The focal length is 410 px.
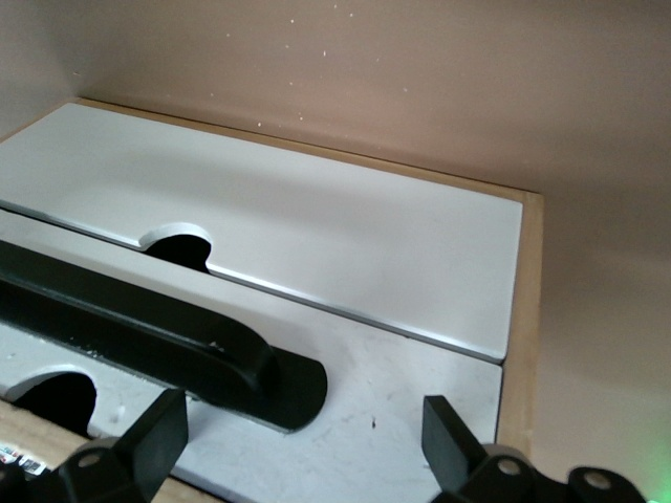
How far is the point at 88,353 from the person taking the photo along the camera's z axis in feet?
0.53

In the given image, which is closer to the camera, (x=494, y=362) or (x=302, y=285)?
(x=494, y=362)

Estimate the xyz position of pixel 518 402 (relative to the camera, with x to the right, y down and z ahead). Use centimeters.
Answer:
(6.9, 5.7, 15.4)

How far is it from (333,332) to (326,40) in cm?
14.9

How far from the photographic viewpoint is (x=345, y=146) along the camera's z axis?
0.25 metres

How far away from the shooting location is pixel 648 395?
12.60 inches

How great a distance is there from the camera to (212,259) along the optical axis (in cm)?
19.6

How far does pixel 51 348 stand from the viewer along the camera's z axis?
0.540 ft

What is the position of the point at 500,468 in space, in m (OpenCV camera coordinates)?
(0.040, 0.054, 0.100)

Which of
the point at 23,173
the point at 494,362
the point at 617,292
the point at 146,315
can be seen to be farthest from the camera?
the point at 617,292

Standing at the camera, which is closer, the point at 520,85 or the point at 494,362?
the point at 494,362

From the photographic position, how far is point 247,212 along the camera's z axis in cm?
21.6

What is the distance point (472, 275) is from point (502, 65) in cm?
9.9

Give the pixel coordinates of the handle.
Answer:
[136, 325]

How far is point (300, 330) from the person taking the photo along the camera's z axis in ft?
0.56

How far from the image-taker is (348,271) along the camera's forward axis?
0.19 m

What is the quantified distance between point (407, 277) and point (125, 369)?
4.89 inches
